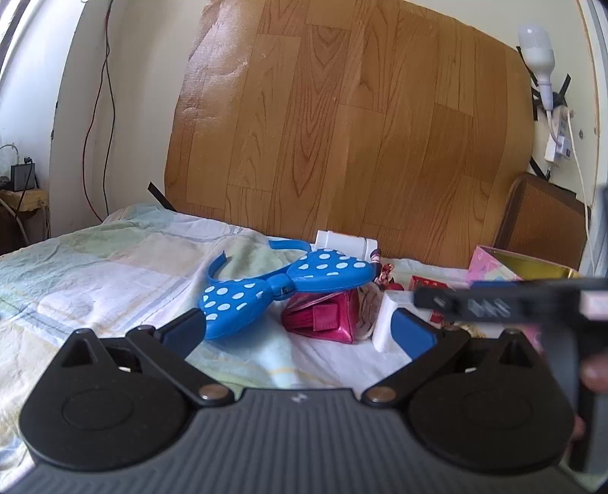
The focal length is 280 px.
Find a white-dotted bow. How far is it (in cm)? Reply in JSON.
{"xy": [265, 292], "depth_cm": 23.4}
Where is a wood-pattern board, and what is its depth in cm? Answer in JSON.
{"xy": [342, 133], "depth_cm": 47.5}
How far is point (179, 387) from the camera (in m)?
0.061
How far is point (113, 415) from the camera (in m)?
0.044
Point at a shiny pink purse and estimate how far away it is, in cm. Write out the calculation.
Location: (326, 317)
Endpoints: (281, 315), (358, 315)
Size in pixels = 358 - 281 = 77 px
Physical size ~ 7.3 cm
Distance from the camera = focal length * physical size / size in pixels = 280 * 7.3 / 77 = 26.5 cm
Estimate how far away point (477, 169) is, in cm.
47.2
